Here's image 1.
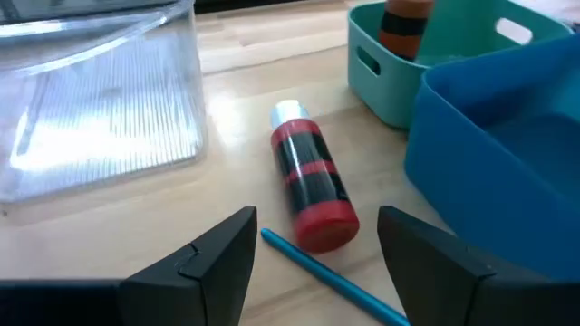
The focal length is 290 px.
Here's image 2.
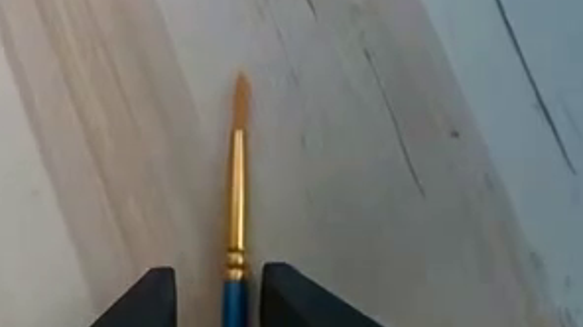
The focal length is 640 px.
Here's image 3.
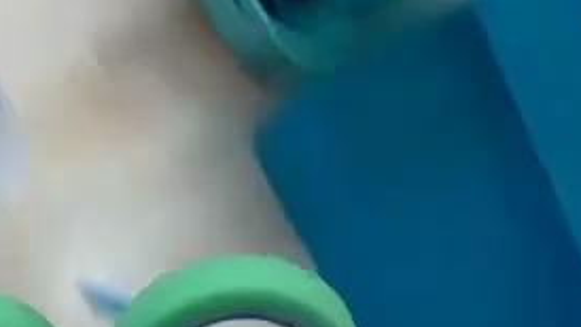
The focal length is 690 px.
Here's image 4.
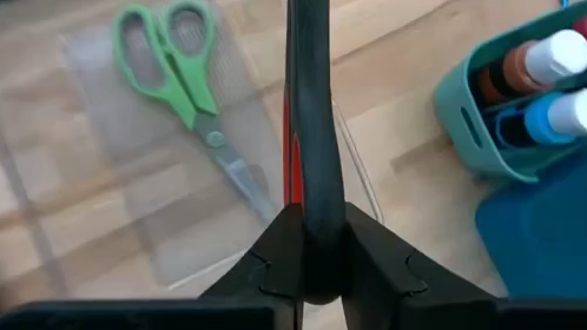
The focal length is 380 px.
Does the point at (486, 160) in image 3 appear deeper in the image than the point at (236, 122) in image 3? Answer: Yes.
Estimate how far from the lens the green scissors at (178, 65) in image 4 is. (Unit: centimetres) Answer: The green scissors at (178, 65) in image 4 sits about 28cm away.
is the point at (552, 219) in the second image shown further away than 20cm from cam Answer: No.
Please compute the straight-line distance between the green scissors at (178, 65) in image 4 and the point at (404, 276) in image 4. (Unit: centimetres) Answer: Best guess: 25cm.
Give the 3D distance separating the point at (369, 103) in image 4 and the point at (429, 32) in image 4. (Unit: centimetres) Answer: That's roughly 8cm.
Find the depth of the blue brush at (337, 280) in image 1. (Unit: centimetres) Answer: 15cm or so.
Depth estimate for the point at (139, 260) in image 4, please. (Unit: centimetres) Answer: 27cm or so.
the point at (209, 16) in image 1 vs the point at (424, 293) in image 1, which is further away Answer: Farther: the point at (209, 16) in image 1
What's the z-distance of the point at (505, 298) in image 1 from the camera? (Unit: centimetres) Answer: Its depth is about 5cm.
